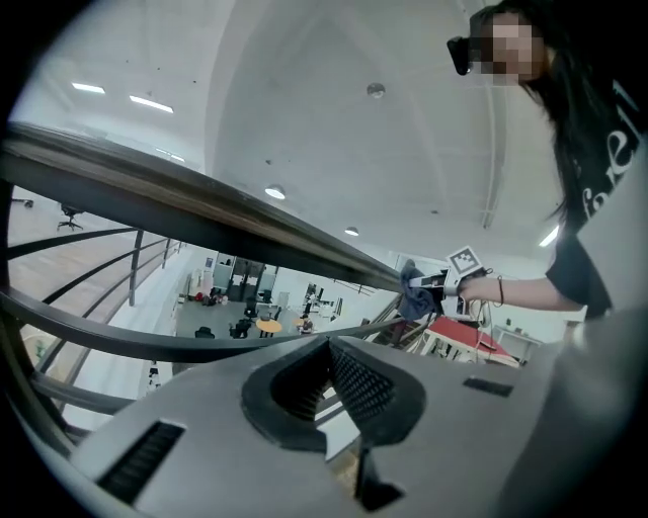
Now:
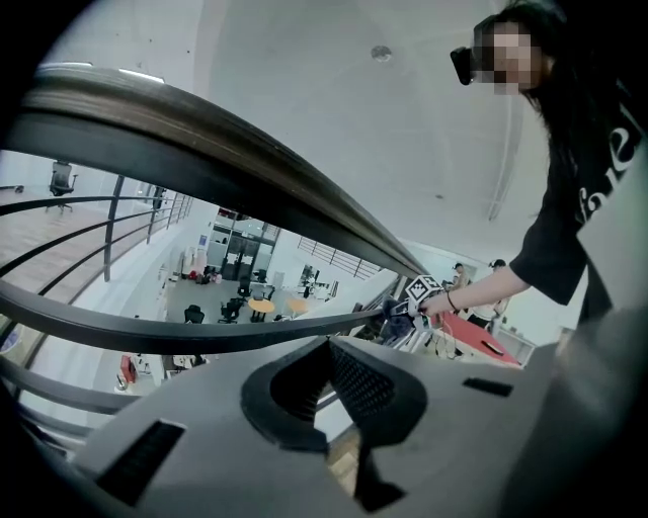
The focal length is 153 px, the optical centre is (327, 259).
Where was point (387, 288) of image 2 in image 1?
[391, 303]
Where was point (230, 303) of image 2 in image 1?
[239, 324]
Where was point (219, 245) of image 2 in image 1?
[224, 267]
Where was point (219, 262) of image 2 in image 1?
[224, 284]
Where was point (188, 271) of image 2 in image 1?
[195, 293]
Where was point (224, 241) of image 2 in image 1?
[228, 262]
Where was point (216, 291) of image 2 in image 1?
[223, 313]
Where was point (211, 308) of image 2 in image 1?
[219, 329]
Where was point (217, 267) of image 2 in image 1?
[222, 289]
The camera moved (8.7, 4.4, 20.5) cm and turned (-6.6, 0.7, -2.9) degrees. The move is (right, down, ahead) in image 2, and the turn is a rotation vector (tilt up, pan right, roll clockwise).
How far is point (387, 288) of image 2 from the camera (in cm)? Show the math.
In image 1: (391, 303)
Lens distortion: small
Without the rotation = (391, 303) rotated by (6.6, -0.7, 2.9) degrees = (385, 287)
Parallax in x = 385 - 387 = -2 px, too small to triangulate
Estimated depth ≈ 481.5 cm
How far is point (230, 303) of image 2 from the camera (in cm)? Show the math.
In image 1: (239, 324)
Lens distortion: too large to triangulate
Estimated depth ≈ 423.4 cm
